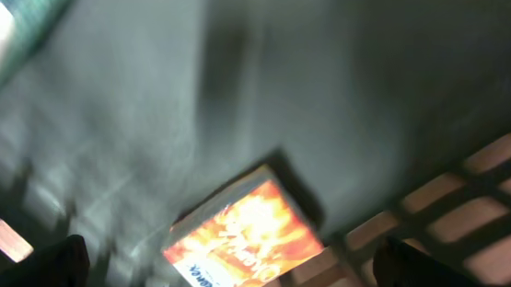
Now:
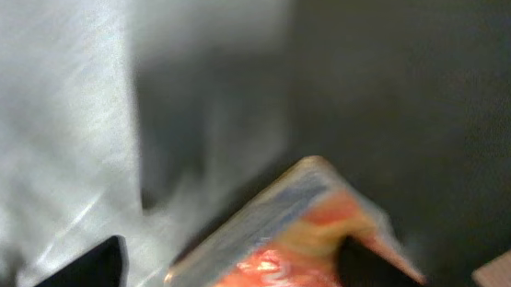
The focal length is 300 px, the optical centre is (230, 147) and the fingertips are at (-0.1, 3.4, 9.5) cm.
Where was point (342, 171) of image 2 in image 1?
[280, 176]
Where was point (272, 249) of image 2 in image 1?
[233, 210]
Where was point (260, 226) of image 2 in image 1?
[230, 197]
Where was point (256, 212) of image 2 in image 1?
[230, 190]
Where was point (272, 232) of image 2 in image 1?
[235, 200]
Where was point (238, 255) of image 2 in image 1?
[215, 212]
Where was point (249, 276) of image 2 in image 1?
[219, 224]
